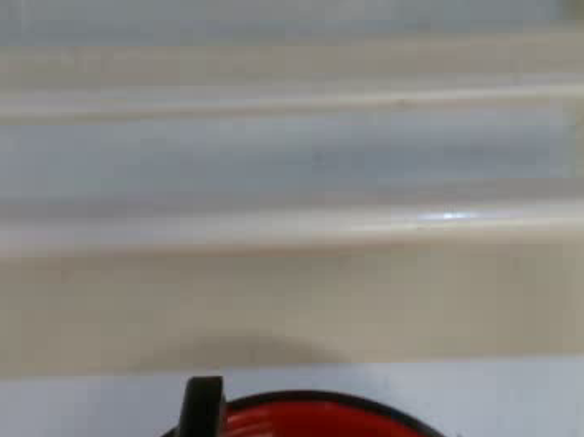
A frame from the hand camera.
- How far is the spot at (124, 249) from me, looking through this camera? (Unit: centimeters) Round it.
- That's 31 cm.
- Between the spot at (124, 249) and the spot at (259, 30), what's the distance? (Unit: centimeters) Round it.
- Around 19 cm, point to point.
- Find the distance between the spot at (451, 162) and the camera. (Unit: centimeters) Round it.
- 44 cm from the camera.
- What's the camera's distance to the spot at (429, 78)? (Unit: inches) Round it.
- It's roughly 12 in from the lens.
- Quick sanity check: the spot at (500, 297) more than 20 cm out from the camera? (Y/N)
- Y
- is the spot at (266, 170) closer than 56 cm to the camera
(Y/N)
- Y
